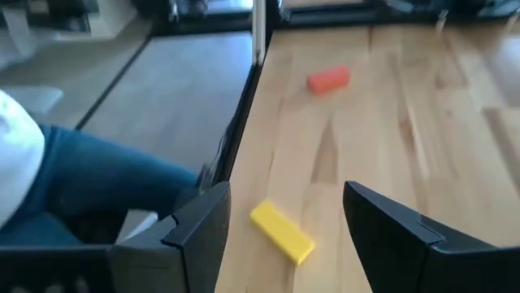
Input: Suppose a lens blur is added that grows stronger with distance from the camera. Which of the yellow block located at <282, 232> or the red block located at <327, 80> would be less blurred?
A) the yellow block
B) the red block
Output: A)
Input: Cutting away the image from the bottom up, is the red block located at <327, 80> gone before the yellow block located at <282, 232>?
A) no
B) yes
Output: A)
